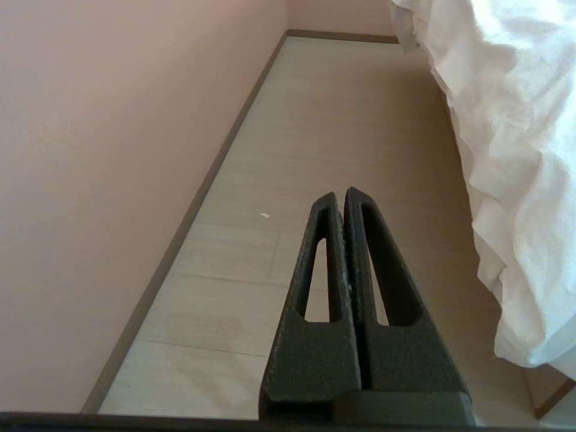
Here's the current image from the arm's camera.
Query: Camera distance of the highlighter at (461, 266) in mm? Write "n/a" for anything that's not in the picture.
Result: n/a
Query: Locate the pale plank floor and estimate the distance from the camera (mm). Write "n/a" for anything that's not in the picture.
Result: (306, 120), 1518 millimeters
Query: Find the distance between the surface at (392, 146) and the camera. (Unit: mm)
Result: 1401 millimeters.
